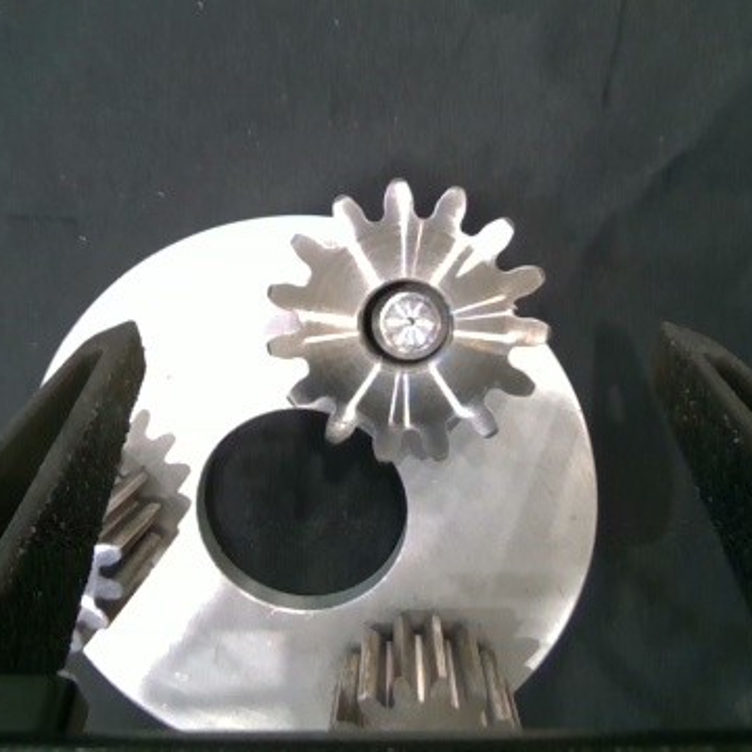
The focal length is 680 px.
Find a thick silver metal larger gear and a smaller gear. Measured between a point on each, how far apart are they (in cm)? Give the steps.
Thick silver metal larger gear: at (406, 337), depth ≈ 11.6 cm
Smaller gear: at (420, 677), depth ≈ 14.6 cm
Gap across the image ≈ 7.2 cm
Depth gap = 14.6 − 11.6 = 3.0 cm
Straight-line distance = √(gap across the image² + depth gap²) = √(7.2² + 3.0²) = 7.8 cm
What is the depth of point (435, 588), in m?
0.158
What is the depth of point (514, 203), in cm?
15.0
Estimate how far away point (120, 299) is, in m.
0.155
